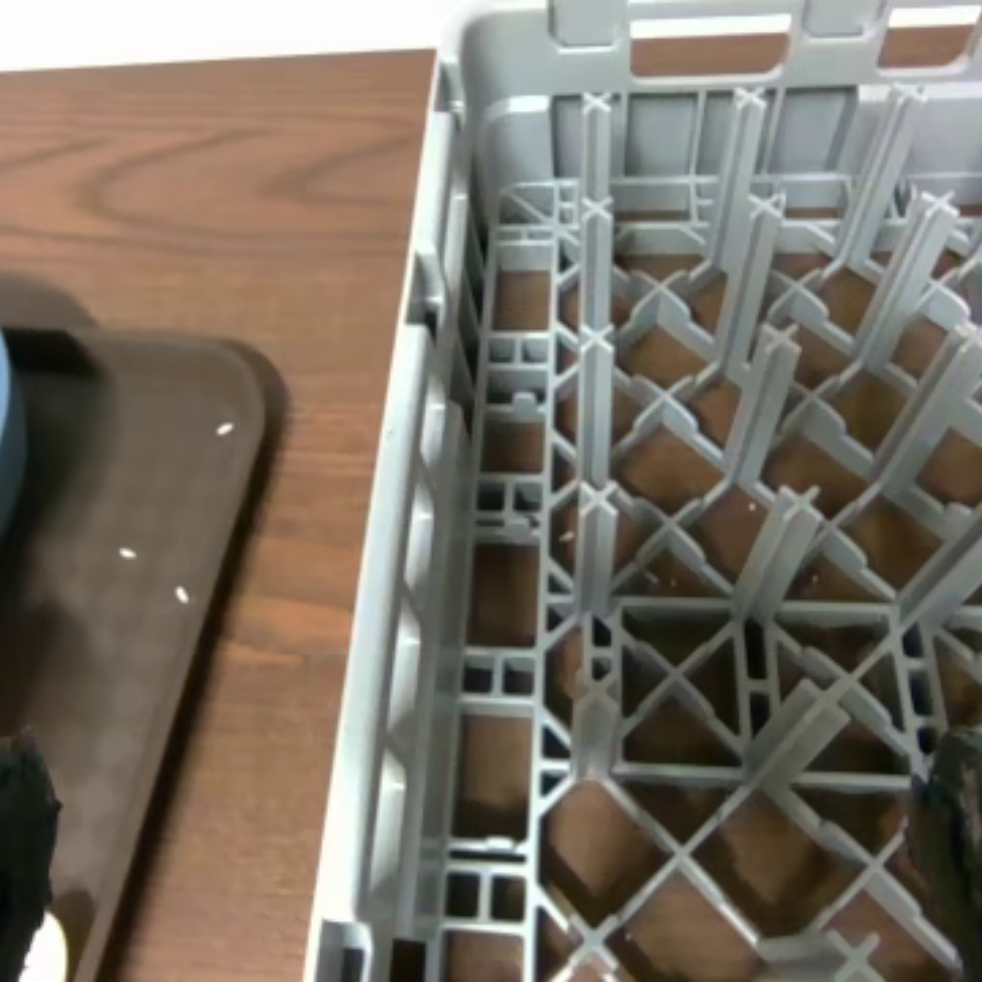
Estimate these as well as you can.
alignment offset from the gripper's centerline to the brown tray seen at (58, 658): 15.4 centimetres to the left, 12.2 centimetres down.
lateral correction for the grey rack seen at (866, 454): Right.
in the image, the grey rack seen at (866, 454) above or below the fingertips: Above.
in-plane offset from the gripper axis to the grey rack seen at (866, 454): 13.9 centimetres to the right, 4.9 centimetres down.
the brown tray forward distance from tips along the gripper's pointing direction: 19.7 centimetres.
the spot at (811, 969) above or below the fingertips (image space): Below.
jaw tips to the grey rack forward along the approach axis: 22.1 centimetres.
